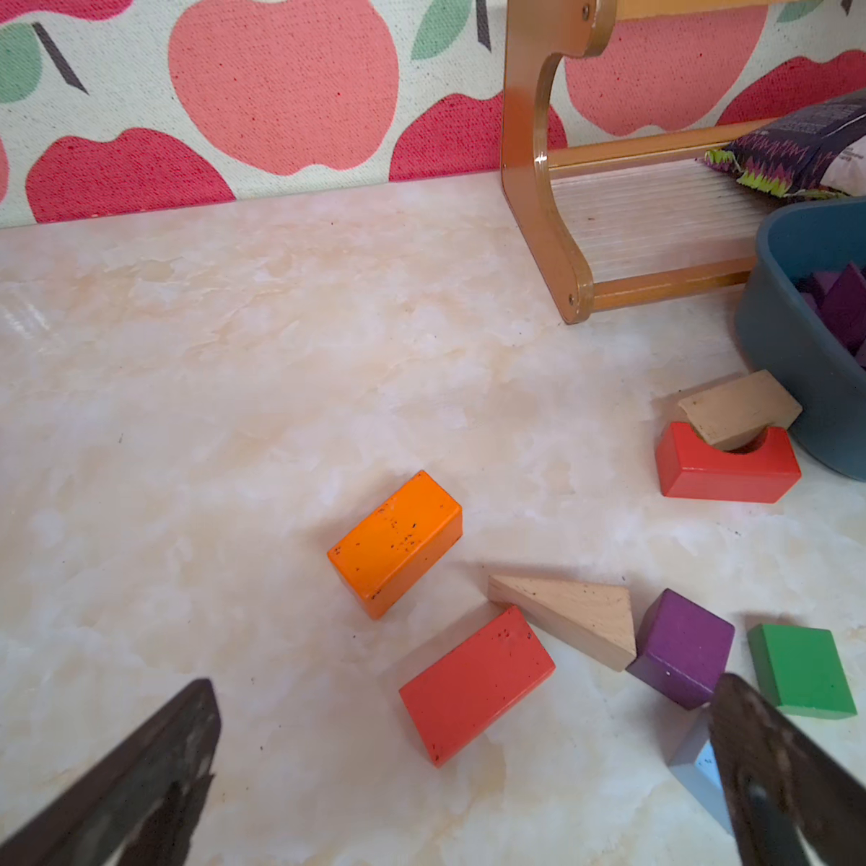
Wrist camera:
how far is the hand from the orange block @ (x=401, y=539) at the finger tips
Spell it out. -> thirteen centimetres
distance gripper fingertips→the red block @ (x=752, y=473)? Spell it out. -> twenty centimetres
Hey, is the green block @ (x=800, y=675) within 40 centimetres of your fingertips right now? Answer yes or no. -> yes
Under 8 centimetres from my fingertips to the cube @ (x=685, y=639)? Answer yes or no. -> no
